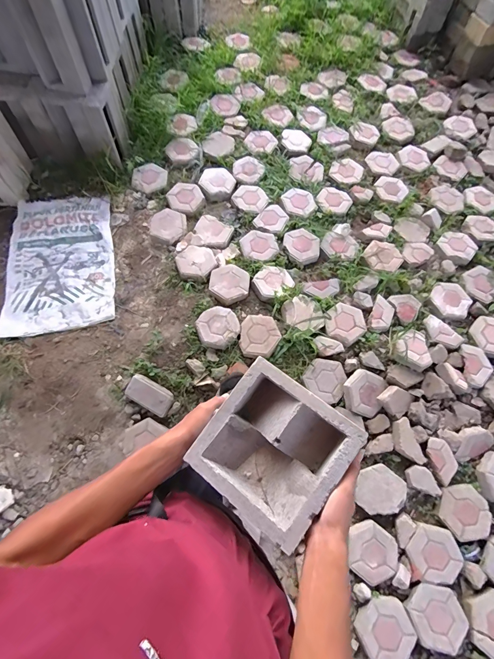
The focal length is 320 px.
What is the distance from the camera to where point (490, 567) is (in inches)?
49.25

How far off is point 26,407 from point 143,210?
1149mm

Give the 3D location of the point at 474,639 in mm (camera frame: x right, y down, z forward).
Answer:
(857, 1165, 1204)

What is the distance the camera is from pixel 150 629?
8.51 inches

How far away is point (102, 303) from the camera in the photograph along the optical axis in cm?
157.4

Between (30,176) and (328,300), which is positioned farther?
(30,176)

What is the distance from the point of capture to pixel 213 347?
148.7cm

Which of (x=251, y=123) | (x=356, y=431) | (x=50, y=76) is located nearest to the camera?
(x=356, y=431)

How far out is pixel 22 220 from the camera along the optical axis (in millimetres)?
1692

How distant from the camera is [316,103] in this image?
2156 mm

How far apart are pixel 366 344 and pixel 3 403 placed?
5.492 feet

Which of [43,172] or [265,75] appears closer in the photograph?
[43,172]

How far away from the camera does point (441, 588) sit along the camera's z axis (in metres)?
1.250

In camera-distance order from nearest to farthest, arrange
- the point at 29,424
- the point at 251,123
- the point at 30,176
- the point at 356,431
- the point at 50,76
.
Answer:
1. the point at 356,431
2. the point at 29,424
3. the point at 50,76
4. the point at 30,176
5. the point at 251,123

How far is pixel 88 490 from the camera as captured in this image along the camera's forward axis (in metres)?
0.420

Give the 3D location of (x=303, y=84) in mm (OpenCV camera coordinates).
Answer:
(390, -1687, 2209)

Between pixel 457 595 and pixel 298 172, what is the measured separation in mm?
2174

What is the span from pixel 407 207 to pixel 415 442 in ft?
4.281

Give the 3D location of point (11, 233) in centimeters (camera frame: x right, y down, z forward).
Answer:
(-123.0, -50.2, 167.1)

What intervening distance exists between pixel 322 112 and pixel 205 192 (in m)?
1.019

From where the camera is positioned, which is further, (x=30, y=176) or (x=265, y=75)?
(x=265, y=75)

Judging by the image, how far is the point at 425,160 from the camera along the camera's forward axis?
2.015 meters

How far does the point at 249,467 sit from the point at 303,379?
3.276 feet
